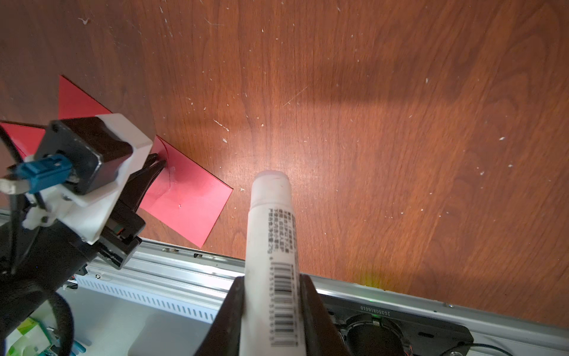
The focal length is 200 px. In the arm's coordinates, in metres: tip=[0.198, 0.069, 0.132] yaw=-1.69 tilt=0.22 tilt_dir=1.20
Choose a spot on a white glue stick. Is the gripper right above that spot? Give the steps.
White glue stick: at (271, 319)
Spot straight below the gripper: (301, 178)
Offset right in the picture ~ 0.003 m
Offset up in the picture ~ 0.015 m, ignoring height (the point only appears below the landing spot because of the viewpoint)
Picture right, in the arm's axes = (cos(yaw), sin(yaw)) = (cos(-1.69), sin(-1.69)) = (-0.119, -0.993)
Picture up, in the arm's axes = (-sin(yaw), cos(yaw)) = (0.993, -0.119)
Move = offset right * picture right + offset up * picture up = 0.003 * (-0.119, -0.993) + 0.015 * (0.993, -0.119) = (0.015, -0.005) m
Goal = tip + move = (0.198, 0.069) + (0.015, -0.005) = (0.213, 0.064) m
Distance to move = sqrt(0.015**2 + (-0.005)**2) = 0.016 m
Lined up (within 0.02 m)? 0.016 < 0.02, so yes
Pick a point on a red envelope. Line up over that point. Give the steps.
Red envelope: at (186, 197)
Spot straight below the gripper: (301, 178)
Offset right in the picture ~ -0.142 m
Offset up in the picture ~ -0.042 m
Picture right, in the arm's axes = (cos(yaw), sin(yaw)) = (cos(-1.69), sin(-1.69)) = (-0.119, -0.993)
Picture up, in the arm's axes = (-sin(yaw), cos(yaw)) = (0.993, -0.119)
Move = offset right * picture right + offset up * picture up = -0.142 * (-0.119, -0.993) + (-0.042) * (0.993, -0.119) = (-0.025, 0.146) m
Goal = tip + move = (0.198, 0.069) + (-0.025, 0.146) = (0.173, 0.215) m
Distance to move = sqrt((-0.025)**2 + 0.146**2) = 0.148 m
Lined up before moving (within 0.02 m)? 0.148 >= 0.02, so no
